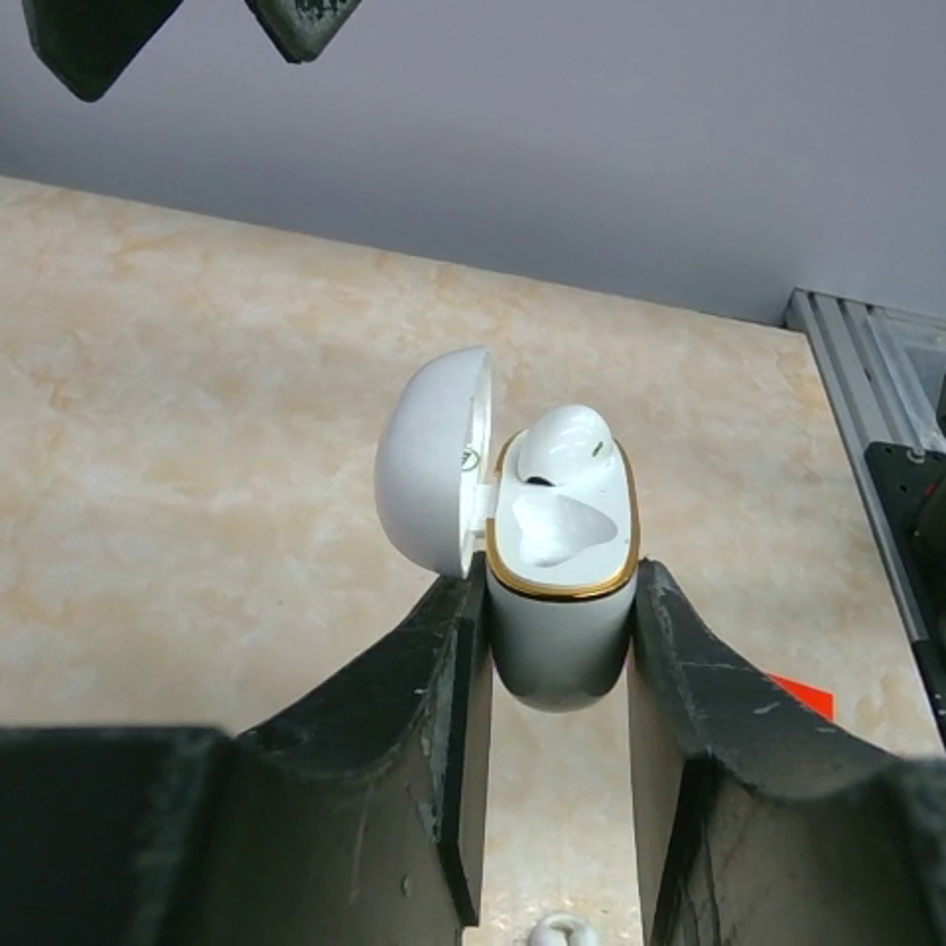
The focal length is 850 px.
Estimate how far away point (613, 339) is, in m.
0.683
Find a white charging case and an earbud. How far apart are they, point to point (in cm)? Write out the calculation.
White charging case: pixel (552, 531), depth: about 12.3 cm
Earbud: pixel (570, 448), depth: about 13.2 cm
Offset across the image: about 1.2 cm
Depth offset = 13.2 - 12.3 = 0.9 cm
Total distance = sqrt(offset across the image^2 + depth offset^2) = sqrt(1.2^2 + 0.9^2) = 1.5 cm
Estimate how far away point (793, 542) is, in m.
0.560
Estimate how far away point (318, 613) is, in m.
0.442
